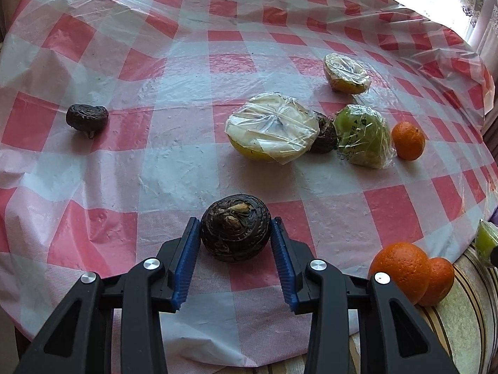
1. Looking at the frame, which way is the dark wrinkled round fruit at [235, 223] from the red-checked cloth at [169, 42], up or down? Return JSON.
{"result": "down"}
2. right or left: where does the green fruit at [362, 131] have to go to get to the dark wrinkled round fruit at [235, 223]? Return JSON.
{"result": "left"}
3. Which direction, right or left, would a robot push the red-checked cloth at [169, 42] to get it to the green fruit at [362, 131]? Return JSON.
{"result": "right"}
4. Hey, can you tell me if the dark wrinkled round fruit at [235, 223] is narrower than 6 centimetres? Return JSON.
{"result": true}
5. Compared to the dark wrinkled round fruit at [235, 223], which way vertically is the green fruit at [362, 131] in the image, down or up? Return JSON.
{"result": "up"}
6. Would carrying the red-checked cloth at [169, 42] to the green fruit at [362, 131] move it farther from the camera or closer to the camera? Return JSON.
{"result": "closer"}
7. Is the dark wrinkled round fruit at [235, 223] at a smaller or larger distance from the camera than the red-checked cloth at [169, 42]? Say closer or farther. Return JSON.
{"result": "closer"}
